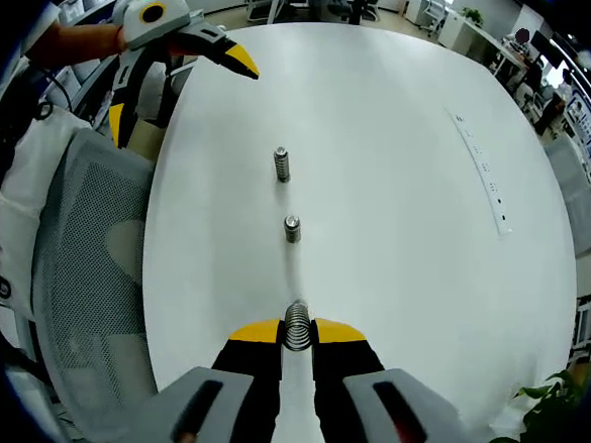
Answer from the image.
(1) Do you think pixel x=244, y=65 or pixel x=446, y=286 is closer to the camera?
Solution: pixel x=244, y=65
(2) distance from pixel x=446, y=286 to pixel x=212, y=204, in centimeters? Number only.
Solution: 32.6
(3) which one is more distant pixel x=252, y=176 or pixel x=277, y=67
Solution: pixel x=277, y=67
